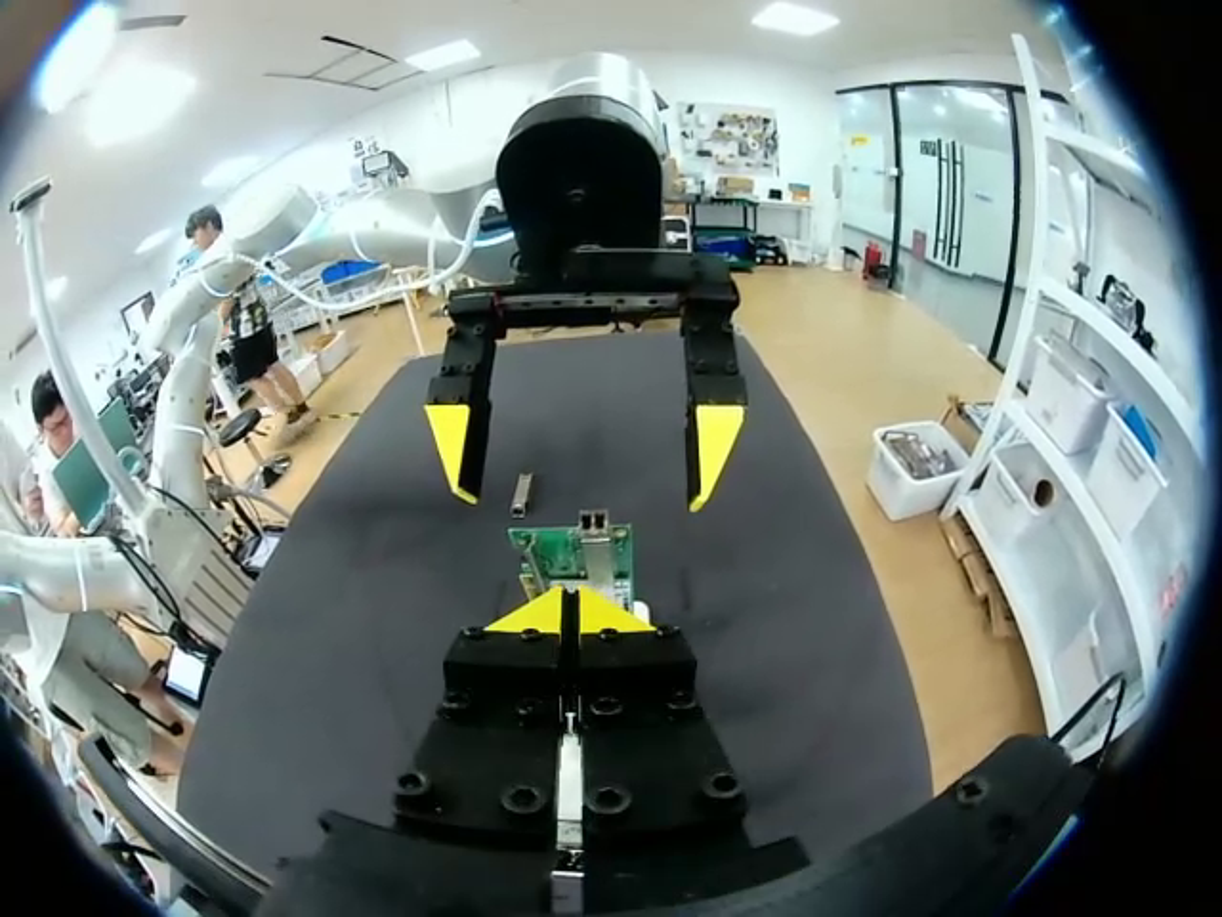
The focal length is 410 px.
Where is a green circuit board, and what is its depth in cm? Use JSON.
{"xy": [587, 553], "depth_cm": 20.3}
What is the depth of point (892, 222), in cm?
269.5
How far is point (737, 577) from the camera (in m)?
0.321
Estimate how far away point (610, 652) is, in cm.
7.6
